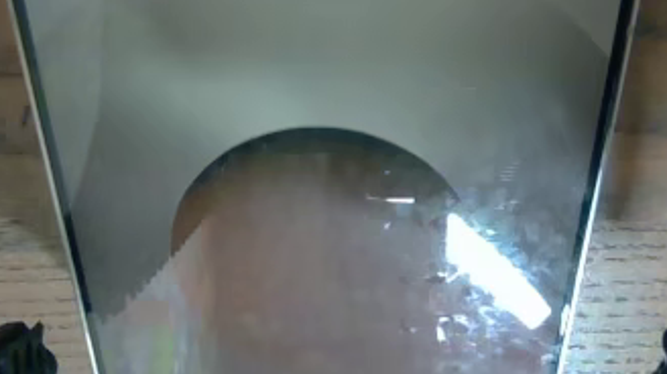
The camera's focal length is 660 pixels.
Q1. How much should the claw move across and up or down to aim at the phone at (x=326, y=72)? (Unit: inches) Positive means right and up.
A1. -0.2, 1.5

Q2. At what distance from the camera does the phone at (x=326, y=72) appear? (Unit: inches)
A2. 3.6

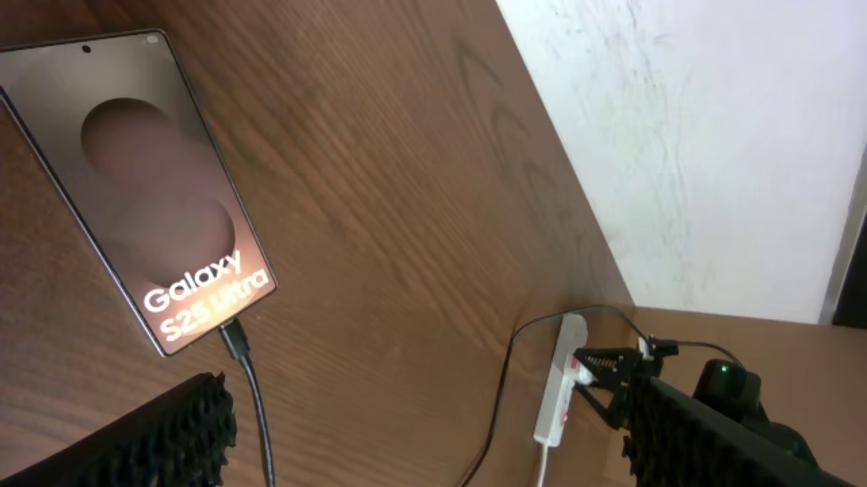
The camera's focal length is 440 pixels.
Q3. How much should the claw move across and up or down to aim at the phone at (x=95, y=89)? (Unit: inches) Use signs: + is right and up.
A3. -6.4, 1.8

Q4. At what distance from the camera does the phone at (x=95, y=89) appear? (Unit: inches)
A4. 8.2

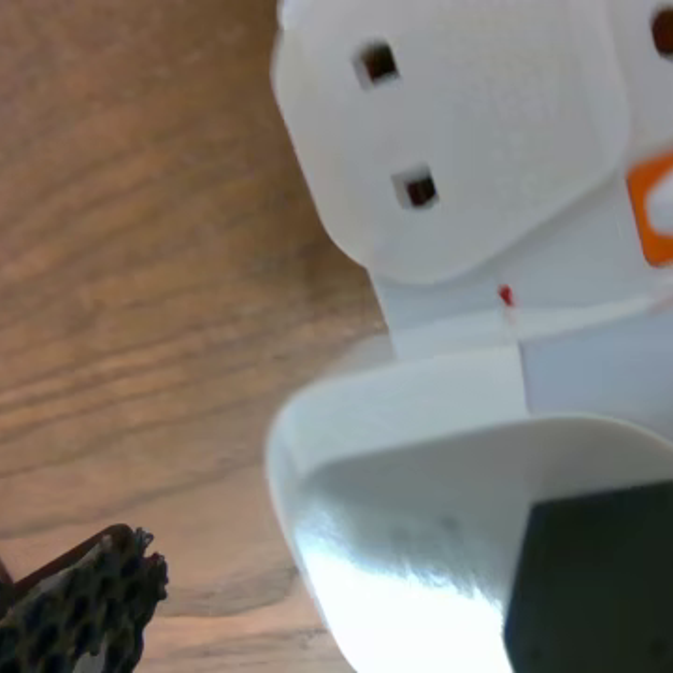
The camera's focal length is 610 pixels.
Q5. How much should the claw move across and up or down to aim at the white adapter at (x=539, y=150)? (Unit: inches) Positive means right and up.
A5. 0.6, 2.3

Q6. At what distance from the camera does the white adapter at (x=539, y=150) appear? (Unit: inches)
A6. 3.4

